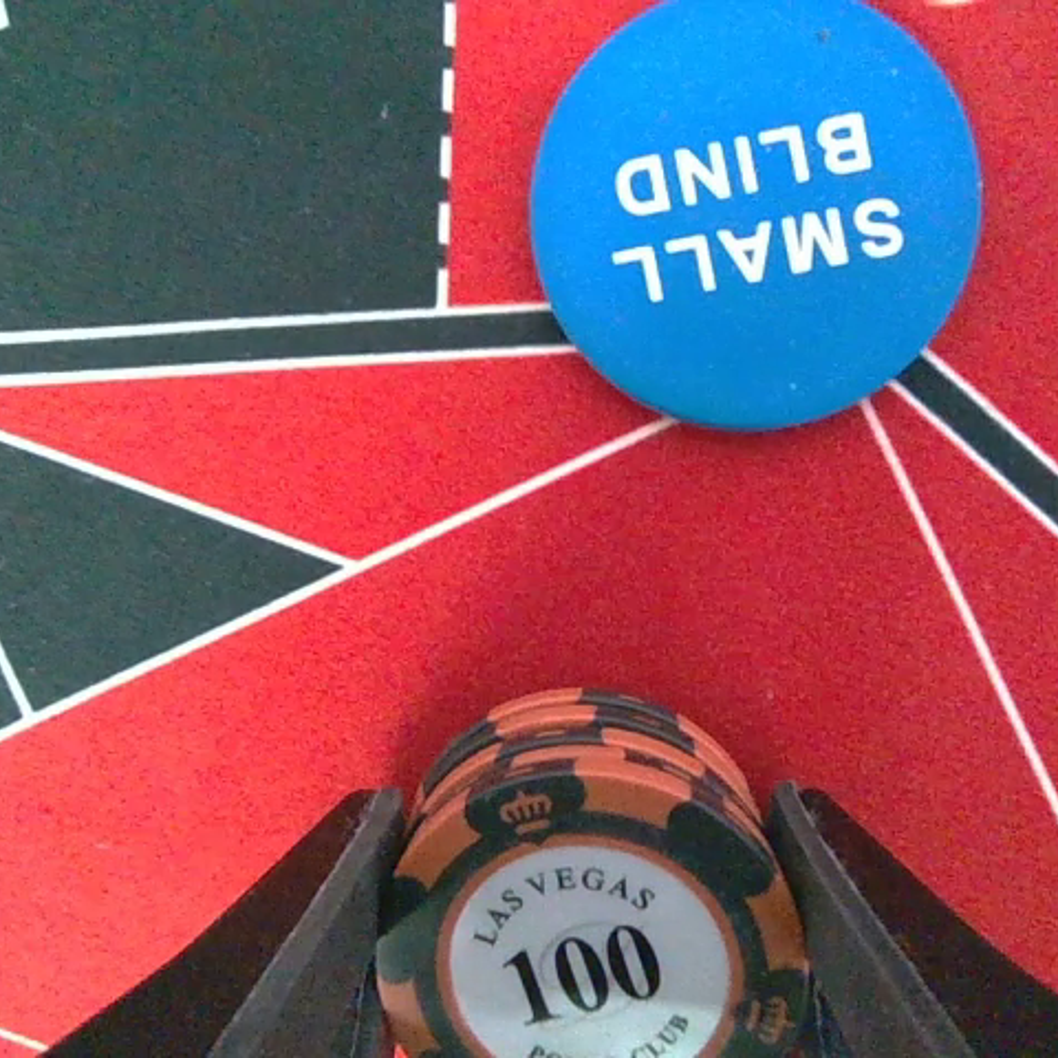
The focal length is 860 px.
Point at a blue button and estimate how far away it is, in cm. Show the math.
Position in the image: (757, 210)
Endpoints: (530, 214), (979, 214)
Size in the image = 979 − 530 = 449 px
Physical size ≈ 4.9 cm
Depth = focal length × physical size / size in the image = 860 × 4.9 / 449 = 9.4 cm
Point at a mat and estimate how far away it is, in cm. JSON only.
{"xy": [137, 133], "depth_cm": 9.9}
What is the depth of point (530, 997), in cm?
7.7
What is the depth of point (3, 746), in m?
0.101
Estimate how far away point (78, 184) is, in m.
0.100
